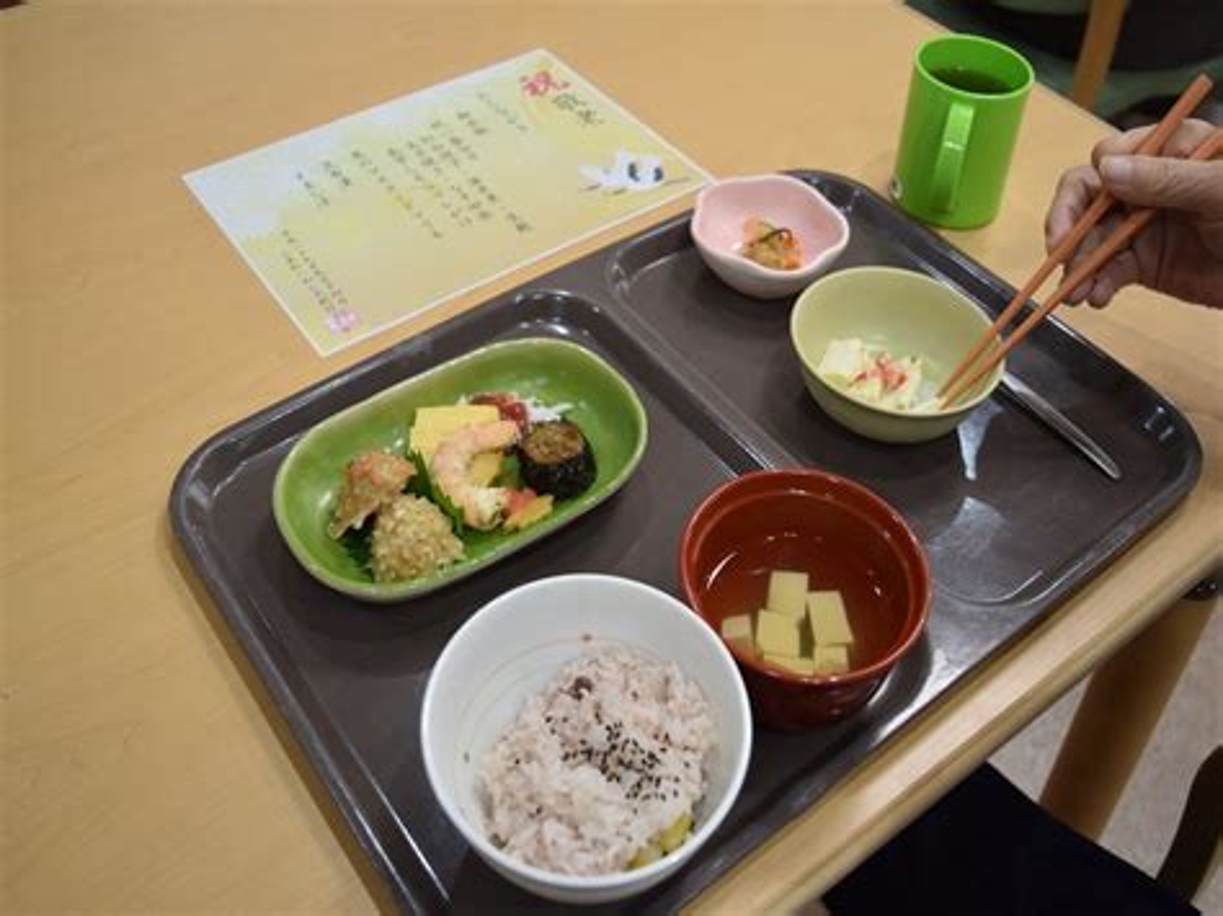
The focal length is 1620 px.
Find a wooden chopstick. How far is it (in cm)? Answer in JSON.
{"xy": [1079, 228], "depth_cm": 69.7}
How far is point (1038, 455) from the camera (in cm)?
68.8
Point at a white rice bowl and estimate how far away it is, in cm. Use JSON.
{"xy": [530, 667], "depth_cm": 59.1}
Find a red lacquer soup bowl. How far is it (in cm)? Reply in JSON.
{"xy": [829, 563], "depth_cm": 63.9}
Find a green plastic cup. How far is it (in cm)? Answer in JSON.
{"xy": [961, 130], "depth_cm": 75.5}
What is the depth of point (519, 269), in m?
0.76
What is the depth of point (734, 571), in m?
0.64
